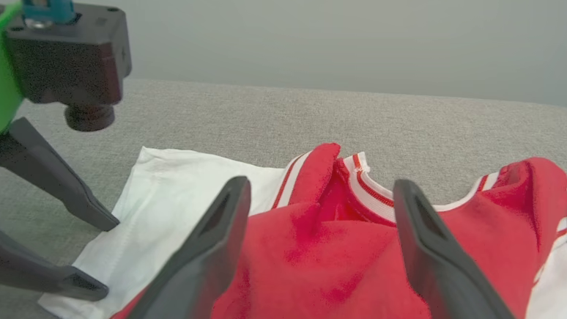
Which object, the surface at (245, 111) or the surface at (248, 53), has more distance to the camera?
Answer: surface at (248, 53)
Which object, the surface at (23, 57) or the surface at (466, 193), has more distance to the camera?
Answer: surface at (466, 193)
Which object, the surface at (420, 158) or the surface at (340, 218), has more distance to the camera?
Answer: surface at (420, 158)
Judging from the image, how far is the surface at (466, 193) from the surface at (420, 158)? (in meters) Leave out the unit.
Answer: 0.046
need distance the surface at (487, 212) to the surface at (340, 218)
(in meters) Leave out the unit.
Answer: 0.079
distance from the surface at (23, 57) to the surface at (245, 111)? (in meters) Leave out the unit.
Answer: 0.221
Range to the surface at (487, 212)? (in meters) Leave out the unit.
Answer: 0.180
